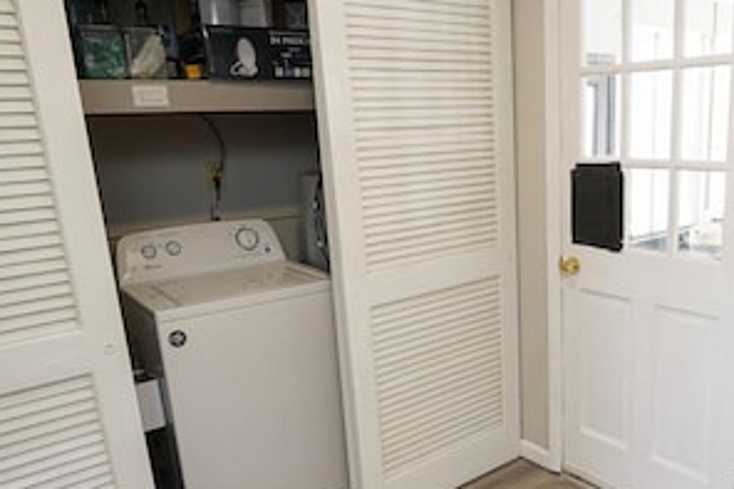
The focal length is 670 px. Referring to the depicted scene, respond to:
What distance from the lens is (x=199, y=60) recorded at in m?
2.52

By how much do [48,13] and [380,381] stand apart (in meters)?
1.40

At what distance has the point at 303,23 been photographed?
2628 mm

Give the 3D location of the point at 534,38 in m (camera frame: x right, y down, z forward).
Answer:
(0.64, -0.76, 2.49)

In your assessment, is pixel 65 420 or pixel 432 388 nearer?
pixel 65 420

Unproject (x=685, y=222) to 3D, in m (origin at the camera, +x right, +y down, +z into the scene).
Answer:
(1.04, -0.08, 2.02)

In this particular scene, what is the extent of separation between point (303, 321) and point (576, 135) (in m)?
1.19

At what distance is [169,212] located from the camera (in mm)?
2957

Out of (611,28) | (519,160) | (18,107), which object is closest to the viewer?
(18,107)

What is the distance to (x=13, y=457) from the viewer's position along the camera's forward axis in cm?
187

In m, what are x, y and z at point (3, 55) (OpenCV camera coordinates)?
(-0.79, -0.41, 1.81)

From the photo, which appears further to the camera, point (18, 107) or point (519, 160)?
point (519, 160)

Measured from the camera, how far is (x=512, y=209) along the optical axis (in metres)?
2.66

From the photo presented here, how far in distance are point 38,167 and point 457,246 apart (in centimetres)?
132

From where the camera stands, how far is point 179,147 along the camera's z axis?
2.97 meters

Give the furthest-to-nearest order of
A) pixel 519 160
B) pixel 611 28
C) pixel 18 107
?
pixel 519 160, pixel 611 28, pixel 18 107

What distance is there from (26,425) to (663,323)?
1868 millimetres

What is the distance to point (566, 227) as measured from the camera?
8.06 feet

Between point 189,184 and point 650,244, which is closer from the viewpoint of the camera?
point 650,244

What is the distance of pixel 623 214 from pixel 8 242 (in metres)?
1.76

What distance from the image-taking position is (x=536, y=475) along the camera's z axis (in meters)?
2.66

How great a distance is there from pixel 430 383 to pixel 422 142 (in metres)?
0.90

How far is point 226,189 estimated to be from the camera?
10.0 feet
